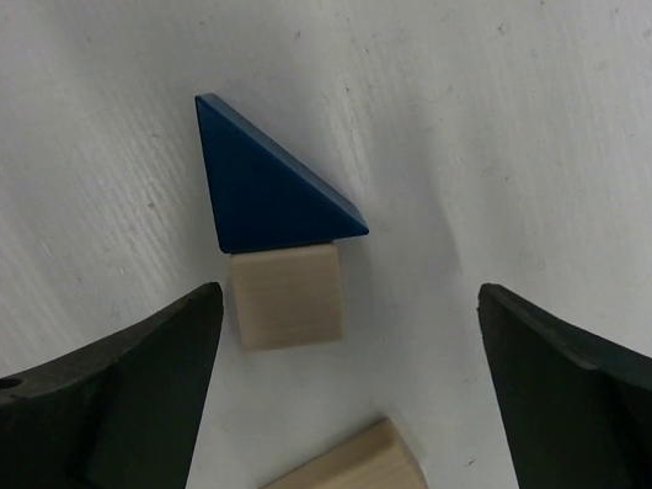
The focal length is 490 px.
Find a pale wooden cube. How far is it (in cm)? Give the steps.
Pixel: (286, 295)
Endpoints: (234, 304), (341, 291)
Size in pixels = sqrt((341 - 234)^2 + (304 - 291)^2) = 108 px
Actual size ≈ 2.9 cm
Depth = focal length * actual size / size in pixels = 490 * 2.9 / 108 = 13.2 cm
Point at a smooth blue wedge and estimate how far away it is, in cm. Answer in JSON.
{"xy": [270, 185], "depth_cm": 12.2}
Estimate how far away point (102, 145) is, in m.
0.134
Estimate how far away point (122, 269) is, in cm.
14.5
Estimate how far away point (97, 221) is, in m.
0.140
